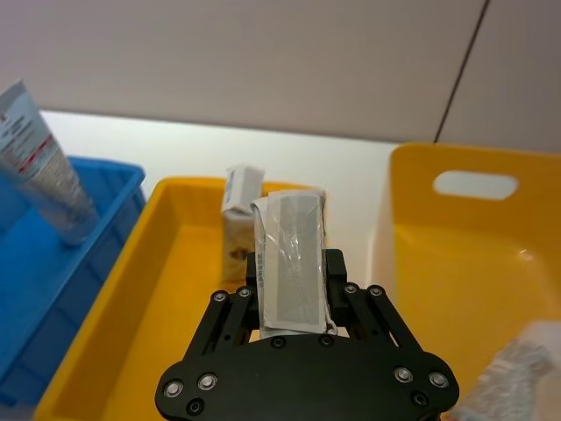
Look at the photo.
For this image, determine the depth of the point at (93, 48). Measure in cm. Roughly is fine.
50 centimeters
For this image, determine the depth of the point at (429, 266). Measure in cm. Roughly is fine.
38 centimeters
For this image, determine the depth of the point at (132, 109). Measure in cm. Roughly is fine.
57 centimeters
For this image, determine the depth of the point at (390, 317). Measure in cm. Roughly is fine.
14 centimeters
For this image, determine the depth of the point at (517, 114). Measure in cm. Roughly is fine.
48 centimeters
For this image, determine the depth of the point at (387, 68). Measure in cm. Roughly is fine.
47 centimeters
